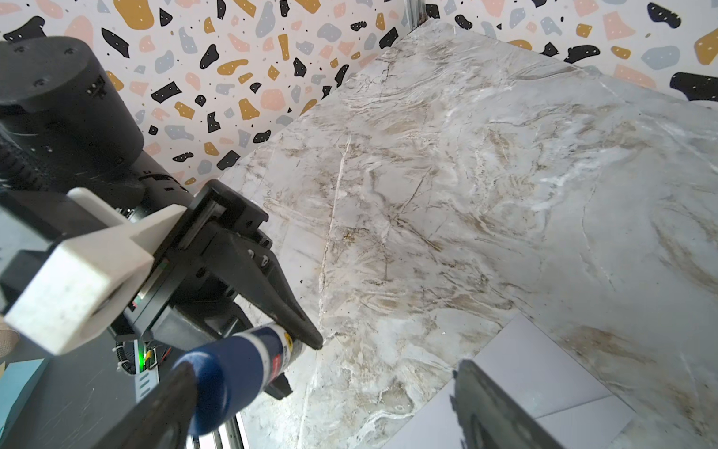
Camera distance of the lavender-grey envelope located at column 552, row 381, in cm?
32.7
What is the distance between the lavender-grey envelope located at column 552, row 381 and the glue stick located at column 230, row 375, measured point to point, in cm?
34.0
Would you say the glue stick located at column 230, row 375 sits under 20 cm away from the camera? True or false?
True
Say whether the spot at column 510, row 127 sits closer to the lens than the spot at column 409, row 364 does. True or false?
False
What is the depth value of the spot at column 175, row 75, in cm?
53.8
